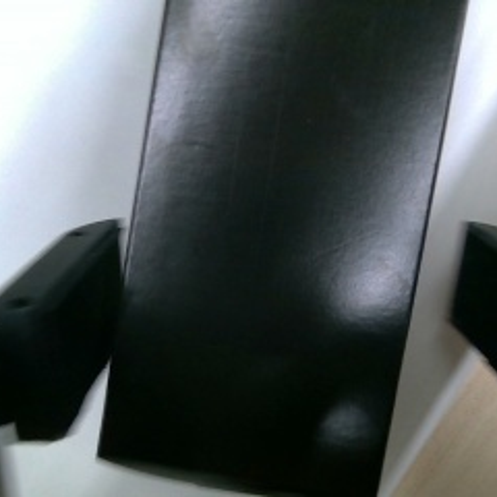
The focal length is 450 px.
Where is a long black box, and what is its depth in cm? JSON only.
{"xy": [286, 239], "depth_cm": 7.8}
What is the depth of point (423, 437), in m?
0.103
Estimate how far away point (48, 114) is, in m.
0.129
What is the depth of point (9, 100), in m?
0.129
